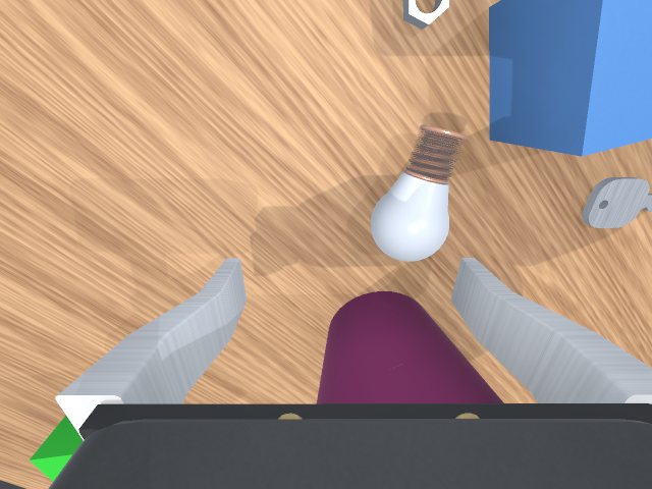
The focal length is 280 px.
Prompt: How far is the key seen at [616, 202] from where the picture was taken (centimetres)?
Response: approximately 12.4 cm

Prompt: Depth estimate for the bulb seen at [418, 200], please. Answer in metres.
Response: approximately 0.098 m

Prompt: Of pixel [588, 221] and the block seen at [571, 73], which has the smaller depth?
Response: the block seen at [571, 73]

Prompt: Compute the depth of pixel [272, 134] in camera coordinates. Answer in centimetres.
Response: approximately 11.1 cm

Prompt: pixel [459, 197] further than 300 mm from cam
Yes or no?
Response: no

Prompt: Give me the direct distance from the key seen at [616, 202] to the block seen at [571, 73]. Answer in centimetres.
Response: approximately 8.8 cm

